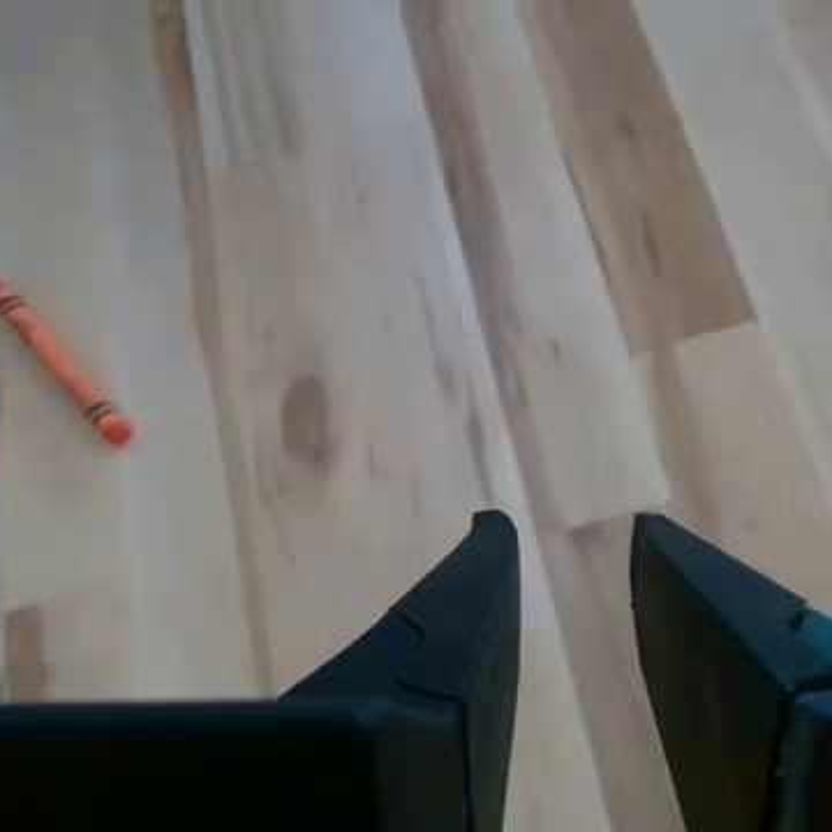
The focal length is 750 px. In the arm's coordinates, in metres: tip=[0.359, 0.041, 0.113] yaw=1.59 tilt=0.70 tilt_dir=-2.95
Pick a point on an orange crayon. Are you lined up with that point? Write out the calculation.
Orange crayon: pixel (107, 417)
Going straight down, the gripper lands at: (610, 611)
Gap right in the image ~ -0.168 m
Gap up in the image ~ 0.065 m
Image right, in the arm's axes = (cos(yaw), sin(yaw)) = (cos(1.59), sin(1.59)) = (-0.019, 1.000)
Image up, in the arm's axes = (-sin(yaw), cos(yaw)) = (-1.000, -0.019)
Move = gap right * image right + gap up * image up = -0.168 * (-0.019, 1.000) + 0.065 * (-1.000, -0.019) = (-0.062, -0.169) m
Goal = tip + move = (0.359, 0.041) + (-0.062, -0.169) = (0.297, -0.128) m
Distance to move = sqrt((-0.062)**2 + (-0.169)**2) = 0.180 m
Lined up (within 0.02 m)? 0.180 >= 0.02, so no
